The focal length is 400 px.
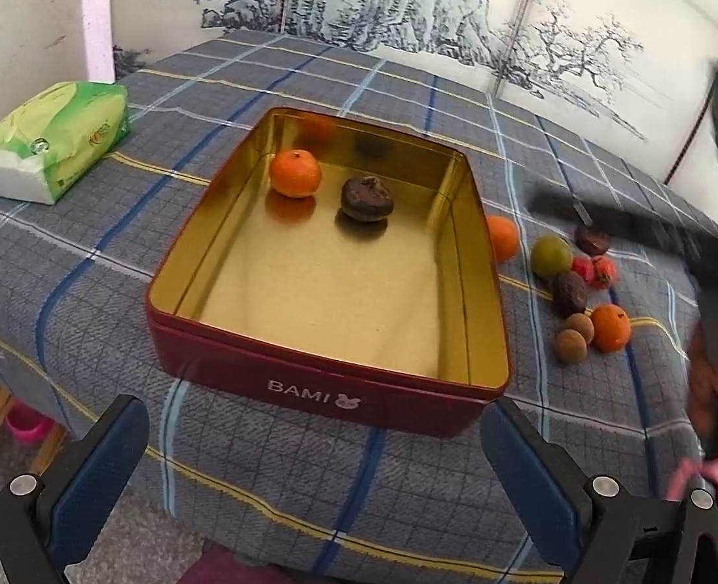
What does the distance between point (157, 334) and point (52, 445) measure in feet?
2.492

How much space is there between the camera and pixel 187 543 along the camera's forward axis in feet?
1.968

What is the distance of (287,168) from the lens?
28.9 centimetres

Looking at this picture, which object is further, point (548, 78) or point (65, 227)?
point (548, 78)

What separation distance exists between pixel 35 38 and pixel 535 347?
116.4 cm

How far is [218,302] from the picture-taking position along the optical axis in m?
0.231

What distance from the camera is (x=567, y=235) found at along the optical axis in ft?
1.268

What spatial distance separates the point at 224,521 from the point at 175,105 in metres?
0.423

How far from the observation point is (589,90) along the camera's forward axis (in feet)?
2.324

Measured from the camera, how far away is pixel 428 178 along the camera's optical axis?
1.170 feet

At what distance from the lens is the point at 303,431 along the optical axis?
193 millimetres

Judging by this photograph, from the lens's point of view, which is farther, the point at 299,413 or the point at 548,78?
the point at 548,78

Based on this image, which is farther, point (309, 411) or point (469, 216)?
point (469, 216)

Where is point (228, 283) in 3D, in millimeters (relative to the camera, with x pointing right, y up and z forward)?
(-81, 5, 241)

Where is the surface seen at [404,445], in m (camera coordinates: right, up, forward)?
(0.025, -0.080, 0.200)

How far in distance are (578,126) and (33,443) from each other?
1.406 m

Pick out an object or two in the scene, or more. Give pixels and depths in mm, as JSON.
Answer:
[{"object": "green tissue pack", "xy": [57, 139], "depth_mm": 237}, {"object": "orange tangerine", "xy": [294, 173], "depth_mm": 289}, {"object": "dark brown fruit", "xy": [367, 198], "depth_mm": 297}, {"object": "checked cloth", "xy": [62, 298], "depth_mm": 200}]

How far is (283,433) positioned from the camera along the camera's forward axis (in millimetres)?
191
